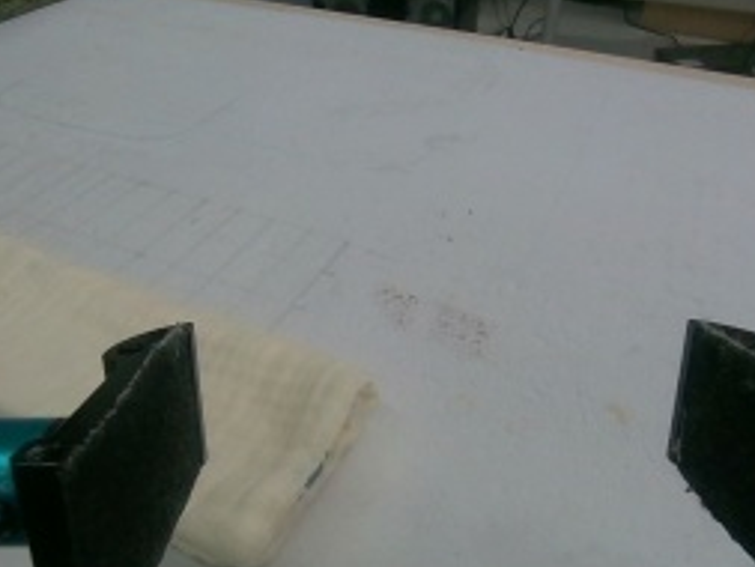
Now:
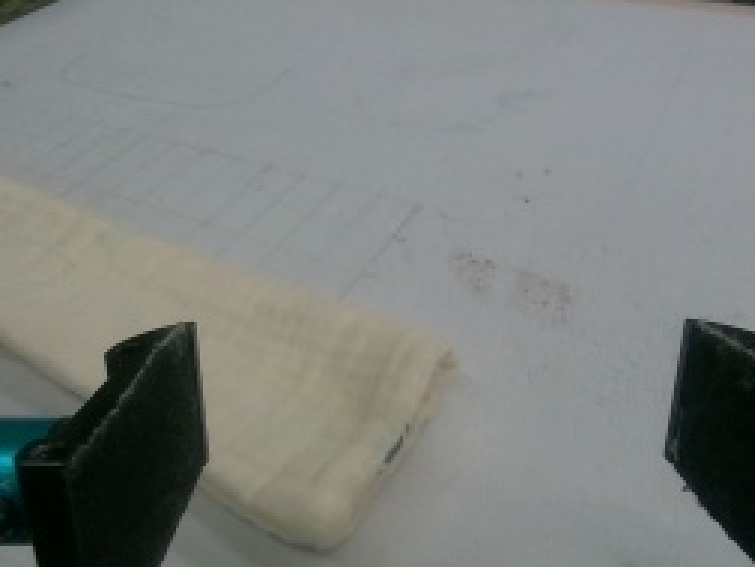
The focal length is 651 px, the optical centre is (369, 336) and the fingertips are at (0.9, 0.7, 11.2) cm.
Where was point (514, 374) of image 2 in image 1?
[432, 403]
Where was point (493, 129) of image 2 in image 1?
[421, 170]
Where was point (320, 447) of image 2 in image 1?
[246, 472]
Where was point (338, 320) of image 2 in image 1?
[267, 351]
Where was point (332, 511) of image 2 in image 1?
[255, 535]
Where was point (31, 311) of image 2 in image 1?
out of view
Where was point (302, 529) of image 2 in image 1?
[226, 552]
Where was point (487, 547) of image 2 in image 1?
[402, 566]
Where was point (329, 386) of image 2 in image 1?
[256, 414]
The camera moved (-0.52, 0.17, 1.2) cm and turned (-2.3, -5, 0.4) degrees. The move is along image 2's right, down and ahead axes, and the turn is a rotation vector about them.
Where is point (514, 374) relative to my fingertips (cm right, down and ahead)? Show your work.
In image 1: (432, 403)
Lens distortion: small
Corrected for the turn = (432, 403) rotated by (2.3, 5, -0.4) degrees = (490, 377)
Disparity in x = 490 - 514 = -24 px
Pixels from centre = 490 - 369 = 121 px
Depth = (focal length · move right - pixels from centre · move ahead) / disparity = (651 · (-0.52) - 121 · 1.2) / (-24) = (-338.52 - 145.2) / (-24) = -483.72 / (-24) = 20.2 cm
Right of the camera = (x - centre x) · depth / focal length = (514 - 369) · 20.2 / 651 = 4.5 cm
Down from the camera = (y - centre y) · depth / focal length = (374 - 336) · 20.2 / 651 = 1.2 cm
Offset = (right, down, depth) - fingertips = (4.5, 1.2, 20.2) - (0.9, 0.7, 11.2) = (3.6, 0.5, 9.0) cm
Between the fingers? no
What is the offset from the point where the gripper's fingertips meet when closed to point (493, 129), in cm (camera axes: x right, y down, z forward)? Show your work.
In image 1: (421, 170)
Lens distortion: small
Corrected for the turn = (421, 170) rotated by (2.3, 5, -0.4) degrees = (478, 139)
Disparity in x = 478 - 493 = -15 px
Pixels from centre = 478 - 369 = 109 px
Depth = (focal length · move right - pixels from centre · move ahead) / disparity = (651 · (-0.52) - 109 · 1.2) / (-15) = (-338.52 - 130.8) / (-15) = -469.32 / (-15) = 31.3 cm
Right of the camera = (x - centre x) · depth / focal length = (493 - 369) · 31.3 / 651 = 6.0 cm
Down from the camera = (y - centre y) · depth / focal length = (129 - 336) · 31.3 / 651 = -10.0 cm
Offset = (right, down, depth) - fingertips = (6.0, -10.0, 31.3) - (0.9, 0.7, 11.2) = (5.1, -10.7, 20.1) cm
Between the fingers? no
